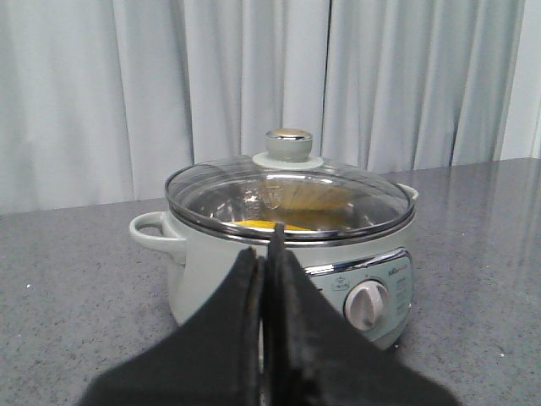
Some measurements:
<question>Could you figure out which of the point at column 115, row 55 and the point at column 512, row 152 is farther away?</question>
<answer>The point at column 512, row 152</answer>
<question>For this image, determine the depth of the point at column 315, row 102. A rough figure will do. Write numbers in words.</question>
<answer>Eighty-eight centimetres</answer>
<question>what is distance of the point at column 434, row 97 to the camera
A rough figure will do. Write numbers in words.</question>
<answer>Ninety-nine centimetres</answer>
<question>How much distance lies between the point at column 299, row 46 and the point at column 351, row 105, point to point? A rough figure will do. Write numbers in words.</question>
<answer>Eighteen centimetres</answer>
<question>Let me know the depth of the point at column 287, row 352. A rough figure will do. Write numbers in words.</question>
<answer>Seven centimetres</answer>
